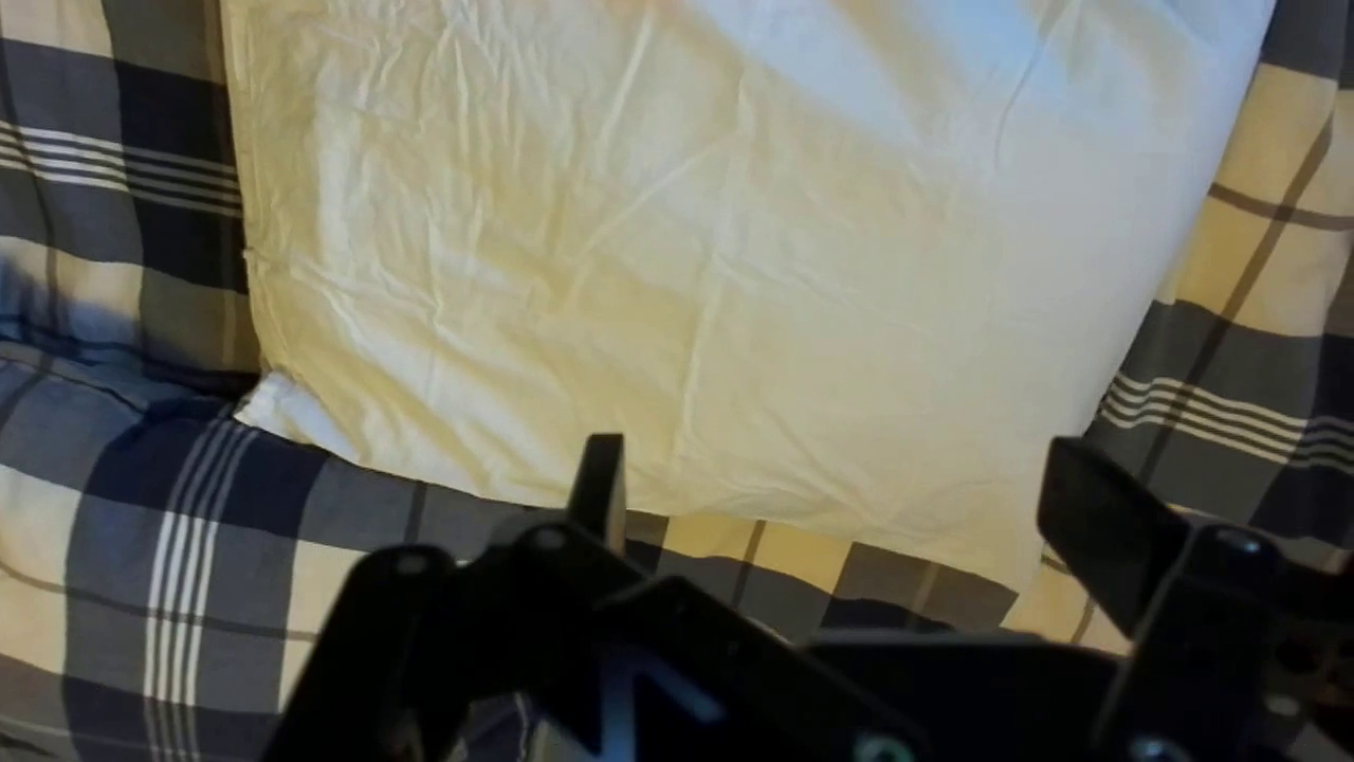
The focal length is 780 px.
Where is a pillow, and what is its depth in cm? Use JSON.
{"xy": [773, 236], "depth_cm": 45.8}
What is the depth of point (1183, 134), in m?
0.43
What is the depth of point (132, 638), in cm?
58.2
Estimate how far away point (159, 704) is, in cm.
60.0
